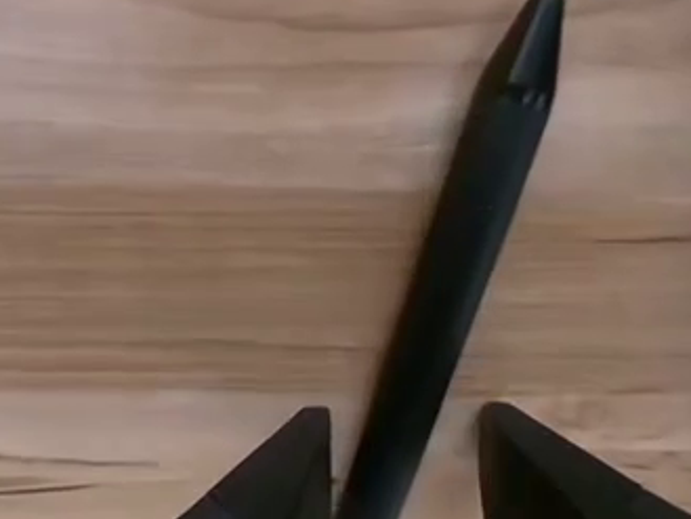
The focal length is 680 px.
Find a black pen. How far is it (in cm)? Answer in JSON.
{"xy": [517, 82], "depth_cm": 8.4}
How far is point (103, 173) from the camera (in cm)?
8.8
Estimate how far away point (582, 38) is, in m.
0.085
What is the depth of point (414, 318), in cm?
9.7
